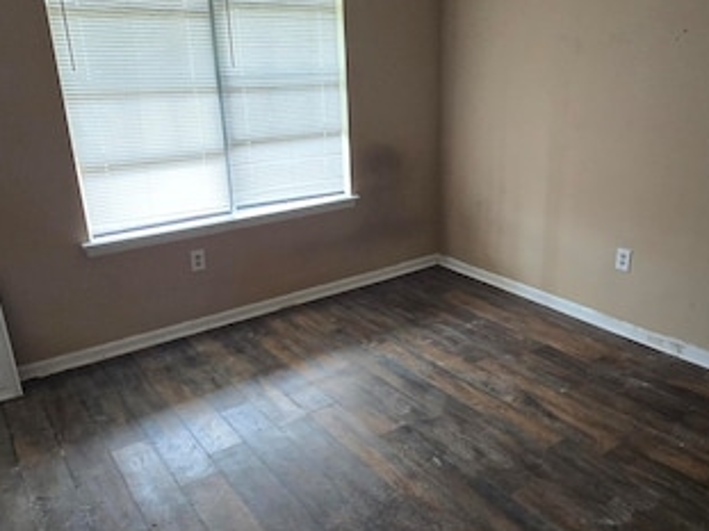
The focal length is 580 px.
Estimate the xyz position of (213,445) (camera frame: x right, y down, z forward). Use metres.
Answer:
(-0.58, 0.75, 2.43)

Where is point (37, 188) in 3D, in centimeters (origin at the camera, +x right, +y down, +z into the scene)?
(-151, -37, 284)

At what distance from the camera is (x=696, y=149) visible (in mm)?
2707

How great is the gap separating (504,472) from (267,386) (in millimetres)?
1222

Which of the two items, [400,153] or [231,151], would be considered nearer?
[231,151]

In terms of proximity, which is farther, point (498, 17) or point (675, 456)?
point (498, 17)

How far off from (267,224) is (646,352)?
2265mm

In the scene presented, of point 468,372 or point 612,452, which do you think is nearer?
point 612,452

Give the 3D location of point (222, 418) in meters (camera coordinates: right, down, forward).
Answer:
(-0.58, 0.68, 2.61)

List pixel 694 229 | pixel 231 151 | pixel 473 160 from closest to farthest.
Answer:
pixel 694 229
pixel 231 151
pixel 473 160

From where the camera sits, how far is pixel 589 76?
311 centimetres

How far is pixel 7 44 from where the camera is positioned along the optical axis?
2.64m

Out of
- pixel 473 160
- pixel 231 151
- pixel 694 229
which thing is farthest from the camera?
pixel 473 160

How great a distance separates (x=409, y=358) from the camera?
3.06 meters

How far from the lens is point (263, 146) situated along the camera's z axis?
3495mm

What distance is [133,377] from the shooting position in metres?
3.00

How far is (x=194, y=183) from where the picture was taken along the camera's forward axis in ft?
10.8

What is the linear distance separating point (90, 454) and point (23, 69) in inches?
68.2

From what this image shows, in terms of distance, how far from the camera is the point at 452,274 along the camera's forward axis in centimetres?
427

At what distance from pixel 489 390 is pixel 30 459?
1978mm

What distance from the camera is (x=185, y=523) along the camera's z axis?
2.02 m

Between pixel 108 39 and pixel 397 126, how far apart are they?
1865mm

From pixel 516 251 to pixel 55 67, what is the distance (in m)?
2.81
